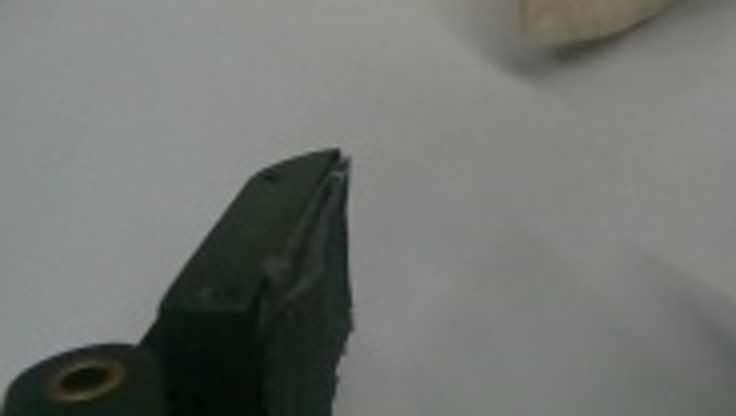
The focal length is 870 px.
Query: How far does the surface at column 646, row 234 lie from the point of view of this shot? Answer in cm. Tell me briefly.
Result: Around 11.9cm.
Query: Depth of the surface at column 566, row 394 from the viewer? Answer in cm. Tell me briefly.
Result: About 11.1cm.
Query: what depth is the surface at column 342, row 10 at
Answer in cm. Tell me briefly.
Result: Around 15.3cm.
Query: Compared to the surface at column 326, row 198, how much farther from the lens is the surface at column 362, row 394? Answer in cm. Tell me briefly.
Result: 2.8cm, approximately.
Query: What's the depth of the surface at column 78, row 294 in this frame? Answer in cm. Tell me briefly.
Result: Somewhere near 13.4cm.
